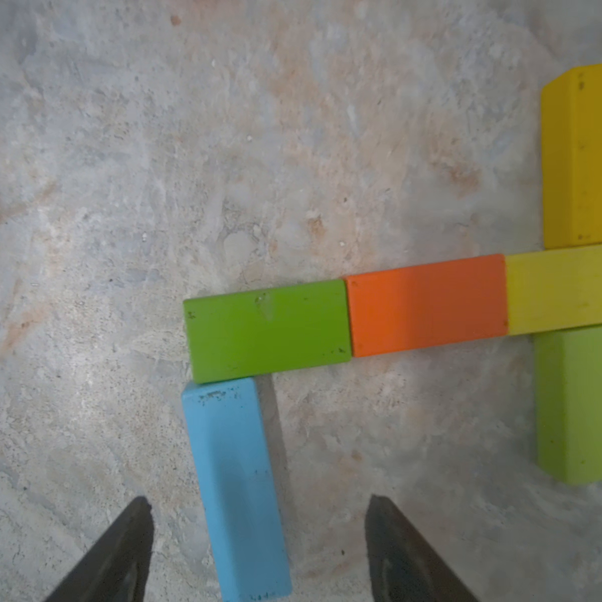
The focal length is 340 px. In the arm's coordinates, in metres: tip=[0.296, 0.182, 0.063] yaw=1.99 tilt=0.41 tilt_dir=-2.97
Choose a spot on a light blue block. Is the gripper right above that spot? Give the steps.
Light blue block: pixel (220, 406)
Spot straight below the gripper: (250, 451)
Error right in the image ~ -0.011 m
Error up in the image ~ 0.016 m
Image right, in the arm's axes = (cos(yaw), sin(yaw)) = (cos(1.99), sin(1.99)) = (-0.407, 0.913)
Image up, in the arm's axes = (-sin(yaw), cos(yaw)) = (-0.913, -0.407)
Move = error right * image right + error up * image up = -0.011 * (-0.407, 0.913) + 0.016 * (-0.913, -0.407) = (-0.010, -0.017) m
Target = tip + move = (0.296, 0.182) + (-0.010, -0.017) = (0.286, 0.165) m
Length of the move = sqrt((-0.010)**2 + (-0.017)**2) = 0.01972 m
Lined up (within 0.02 m)? 0.01972 < 0.02, so yes
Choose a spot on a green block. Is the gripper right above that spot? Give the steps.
Green block: pixel (281, 329)
Spot straight below the gripper: (250, 451)
Error right in the image ~ 0.011 m
Error up in the image ~ 0.044 m
Image right, in the arm's axes = (cos(yaw), sin(yaw)) = (cos(1.99), sin(1.99)) = (-0.407, 0.913)
Image up, in the arm's axes = (-sin(yaw), cos(yaw)) = (-0.913, -0.407)
Move = error right * image right + error up * image up = 0.011 * (-0.407, 0.913) + 0.044 * (-0.913, -0.407) = (-0.045, -0.008) m
Target = tip + move = (0.296, 0.182) + (-0.045, -0.008) = (0.251, 0.174) m
Length of the move = sqrt((-0.045)**2 + (-0.008)**2) = 0.046 m
Lined up (within 0.02 m)? 0.046 >= 0.02, so no
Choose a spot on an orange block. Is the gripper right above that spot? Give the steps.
Orange block: pixel (435, 304)
Spot straight below the gripper: (250, 451)
Error right in the image ~ 0.071 m
Error up in the image ~ 0.054 m
Image right, in the arm's axes = (cos(yaw), sin(yaw)) = (cos(1.99), sin(1.99)) = (-0.407, 0.913)
Image up, in the arm's axes = (-sin(yaw), cos(yaw)) = (-0.913, -0.407)
Move = error right * image right + error up * image up = 0.071 * (-0.407, 0.913) + 0.054 * (-0.913, -0.407) = (-0.078, 0.043) m
Target = tip + move = (0.296, 0.182) + (-0.078, 0.043) = (0.218, 0.225) m
Length of the move = sqrt((-0.078)**2 + 0.043**2) = 0.089 m
Lined up (within 0.02 m)? 0.089 >= 0.02, so no
